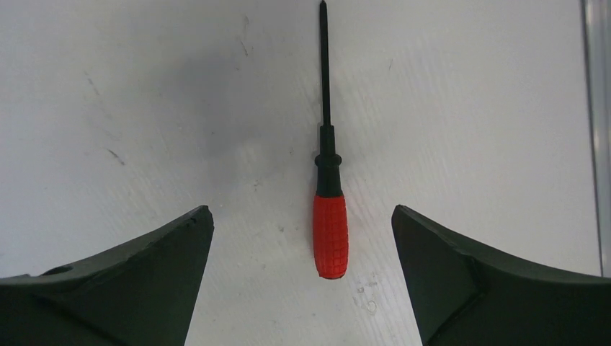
Along the approach axis only, how far from the fingertips to the red ribbed handle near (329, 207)? The fingertips would draw level with the red ribbed handle after a forward move of 24 millimetres.
Distance from the jaw tips to the thin dark shaft along the approach axis? The fingertips would draw level with the thin dark shaft after a forward move of 84 millimetres.
With respect to the gripper, is the thin dark shaft located on the left or on the right? With the gripper as reference, the thin dark shaft sits to the right.
Hey, is the hand aimed at the red ribbed handle to within about 15 millimetres? Yes or no? no
